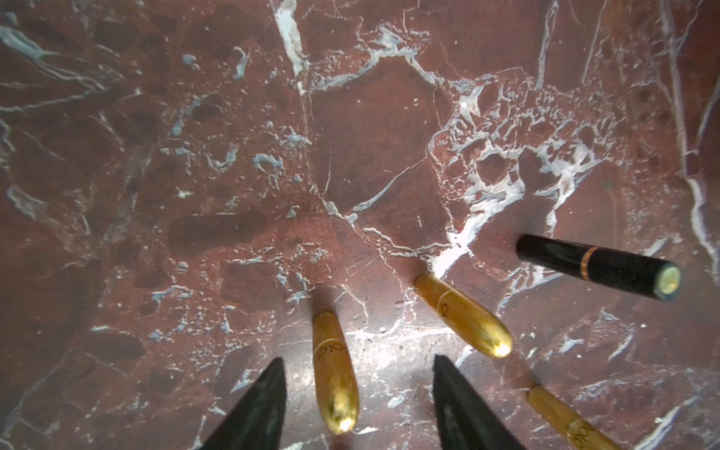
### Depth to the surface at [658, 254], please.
22.7cm.

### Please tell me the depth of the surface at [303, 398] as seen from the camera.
16.7cm.

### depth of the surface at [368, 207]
16.5cm.

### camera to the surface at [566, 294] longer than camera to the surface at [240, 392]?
Yes.

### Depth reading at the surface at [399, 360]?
18.0cm.

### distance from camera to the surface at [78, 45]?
12.5cm.

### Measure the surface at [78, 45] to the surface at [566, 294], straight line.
35.0cm.

